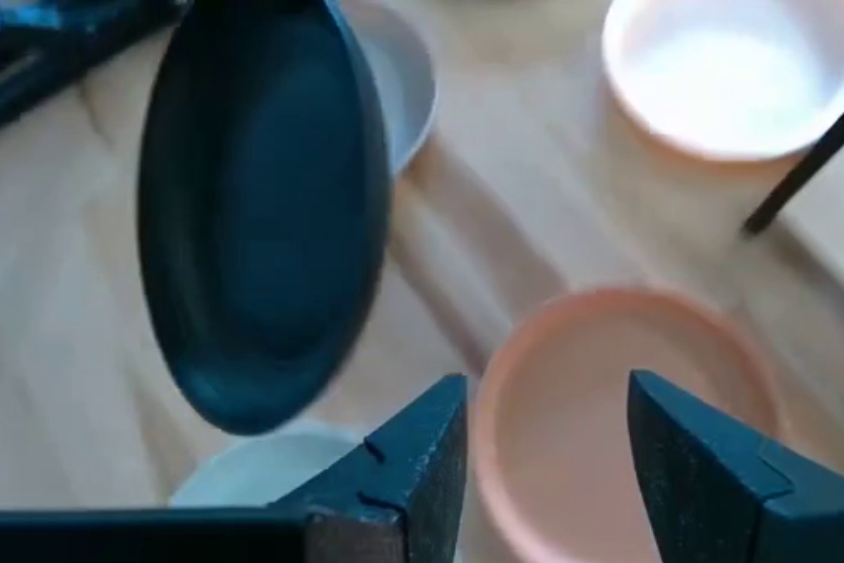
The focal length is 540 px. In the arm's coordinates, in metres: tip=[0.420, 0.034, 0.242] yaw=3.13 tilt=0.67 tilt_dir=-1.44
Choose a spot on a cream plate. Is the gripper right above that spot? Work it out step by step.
Cream plate: at (737, 71)
Where the gripper would land: (560, 446)
Offset right in the picture ≈ 0.142 m
Offset up in the picture ≈ 0.272 m
Picture right, in the arm's axes = (cos(yaw), sin(yaw)) = (cos(3.13), sin(3.13)) = (-1.000, 0.012)
Picture up, in the arm's axes = (-sin(yaw), cos(yaw)) = (-0.012, -1.000)
Move = offset right × picture right + offset up × picture up = 0.142 × (-1.000, 0.012) + 0.272 × (-0.012, -1.000) = (-0.145, -0.270) m
Target = tip + move = (0.420, 0.034) + (-0.145, -0.270) = (0.275, -0.236) m
Distance to move = √((-0.145)² + (-0.270)²) = 0.306 m
Lined up (within 0.02 m)? 0.306 ≥ 0.02, so no
